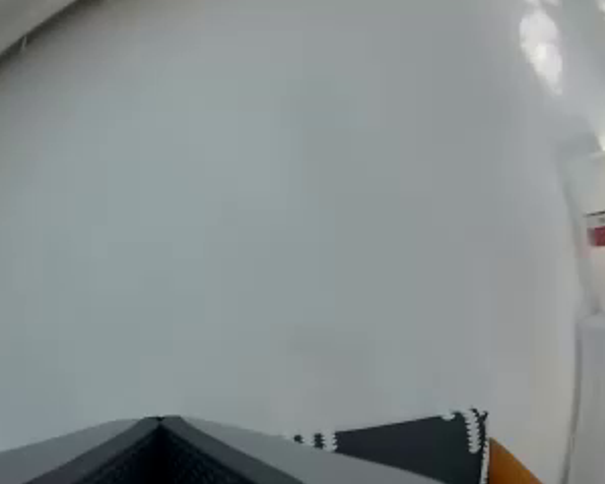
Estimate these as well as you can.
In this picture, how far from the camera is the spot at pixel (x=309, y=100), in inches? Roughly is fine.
approx. 37 in
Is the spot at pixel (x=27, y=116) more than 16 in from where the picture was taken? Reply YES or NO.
YES
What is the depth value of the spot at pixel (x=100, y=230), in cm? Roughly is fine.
approx. 90 cm
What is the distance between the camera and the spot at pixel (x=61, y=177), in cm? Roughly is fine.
approx. 92 cm
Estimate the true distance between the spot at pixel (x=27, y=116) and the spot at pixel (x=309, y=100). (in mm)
approx. 1215 mm
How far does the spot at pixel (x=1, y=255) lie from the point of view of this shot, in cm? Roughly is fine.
approx. 88 cm
